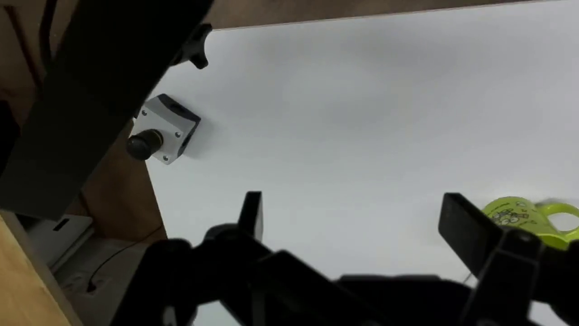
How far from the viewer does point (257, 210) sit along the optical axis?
138mm

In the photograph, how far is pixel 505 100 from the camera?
44.3 cm

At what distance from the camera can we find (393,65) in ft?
1.471

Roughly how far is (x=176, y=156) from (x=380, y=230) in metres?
0.358

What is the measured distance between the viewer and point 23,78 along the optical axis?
1418 mm

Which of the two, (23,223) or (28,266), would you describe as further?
(23,223)

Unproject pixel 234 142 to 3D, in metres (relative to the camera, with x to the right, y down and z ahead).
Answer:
(-0.094, -0.036, 0.544)

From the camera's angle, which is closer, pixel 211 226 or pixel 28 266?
pixel 211 226

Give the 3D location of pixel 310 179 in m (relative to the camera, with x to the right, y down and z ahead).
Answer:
(0.031, 0.024, 0.549)

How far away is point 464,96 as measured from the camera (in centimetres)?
45.0

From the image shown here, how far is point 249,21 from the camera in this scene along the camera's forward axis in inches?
43.47

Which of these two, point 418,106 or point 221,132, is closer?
point 418,106

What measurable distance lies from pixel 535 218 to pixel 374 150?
0.236 m

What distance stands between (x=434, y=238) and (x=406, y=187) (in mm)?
110

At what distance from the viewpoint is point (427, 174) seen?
0.508 m

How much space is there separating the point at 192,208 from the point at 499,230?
0.566 meters

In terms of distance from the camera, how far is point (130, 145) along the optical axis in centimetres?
46.2
